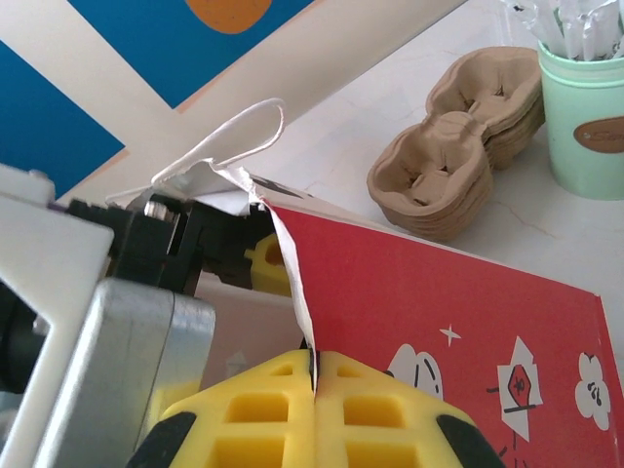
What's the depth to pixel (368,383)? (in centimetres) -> 7.4
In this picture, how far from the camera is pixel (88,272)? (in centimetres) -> 7.0
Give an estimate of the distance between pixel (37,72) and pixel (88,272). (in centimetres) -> 74.9
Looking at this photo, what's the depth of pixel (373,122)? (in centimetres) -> 60.7
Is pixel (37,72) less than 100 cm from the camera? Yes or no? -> yes
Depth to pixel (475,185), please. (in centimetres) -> 36.0
